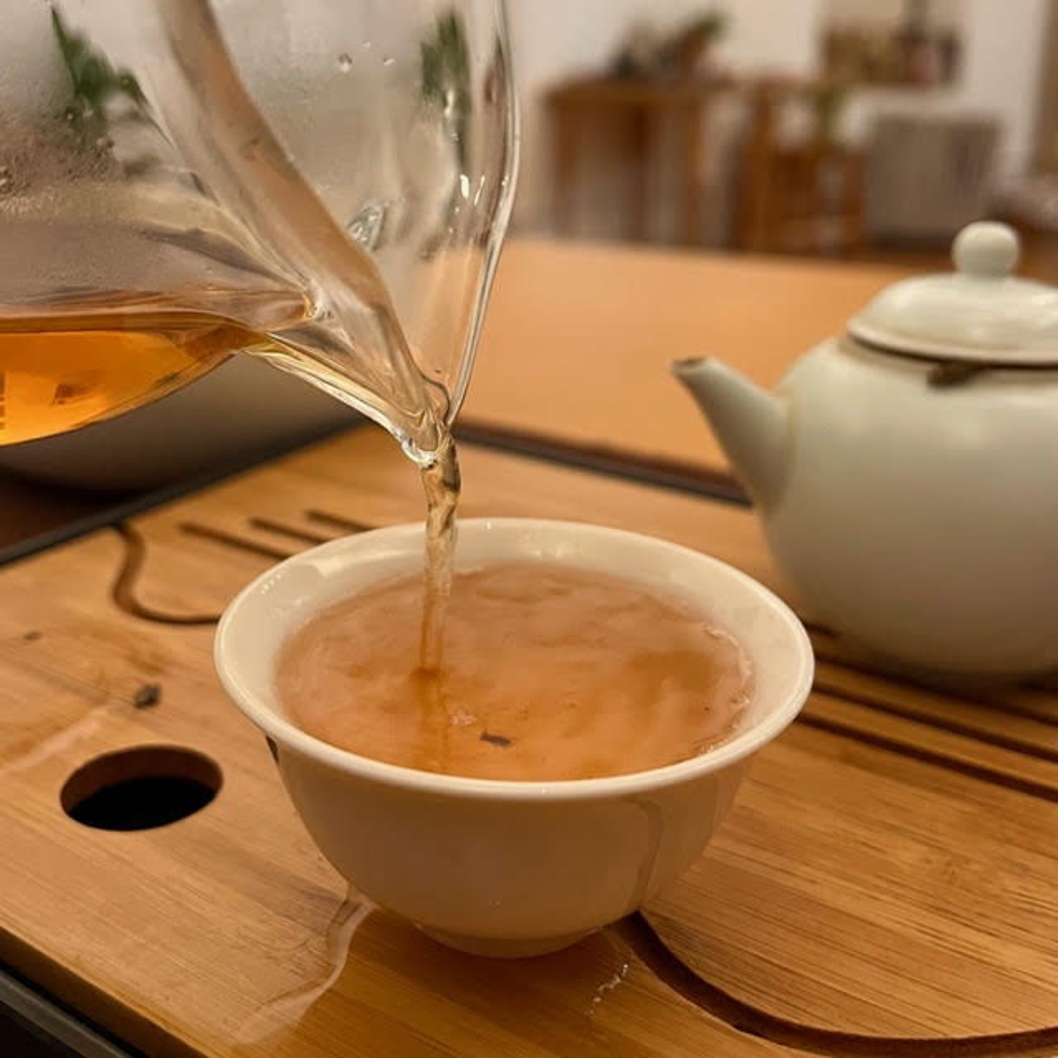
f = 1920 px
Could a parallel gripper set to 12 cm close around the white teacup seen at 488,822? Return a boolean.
True
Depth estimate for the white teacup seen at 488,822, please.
22 cm.
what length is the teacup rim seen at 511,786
7 cm.
